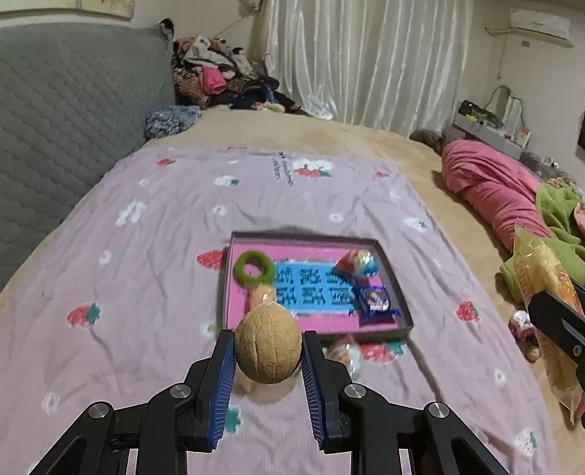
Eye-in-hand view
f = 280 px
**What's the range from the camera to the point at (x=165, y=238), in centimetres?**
52.3 cm.

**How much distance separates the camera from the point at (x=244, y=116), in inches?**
57.1 in.

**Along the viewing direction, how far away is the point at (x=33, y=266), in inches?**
15.2 in.

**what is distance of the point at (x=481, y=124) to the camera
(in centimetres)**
233.2 cm.

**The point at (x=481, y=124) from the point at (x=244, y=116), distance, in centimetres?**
256.4 cm.

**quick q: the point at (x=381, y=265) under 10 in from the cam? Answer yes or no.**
No.

